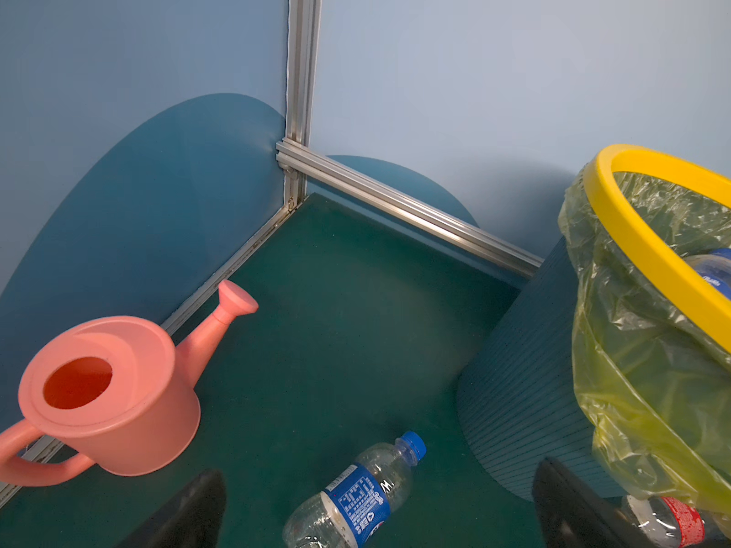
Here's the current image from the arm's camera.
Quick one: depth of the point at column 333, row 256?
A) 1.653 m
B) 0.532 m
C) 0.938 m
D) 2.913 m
B
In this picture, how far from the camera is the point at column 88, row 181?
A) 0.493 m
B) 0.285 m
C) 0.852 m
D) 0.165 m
B
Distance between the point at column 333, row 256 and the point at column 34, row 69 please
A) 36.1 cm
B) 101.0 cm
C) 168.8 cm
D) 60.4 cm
A
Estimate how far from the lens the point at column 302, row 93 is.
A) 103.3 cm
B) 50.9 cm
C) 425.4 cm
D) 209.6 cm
B
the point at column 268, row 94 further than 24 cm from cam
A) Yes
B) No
A
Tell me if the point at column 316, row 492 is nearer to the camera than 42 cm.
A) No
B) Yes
B
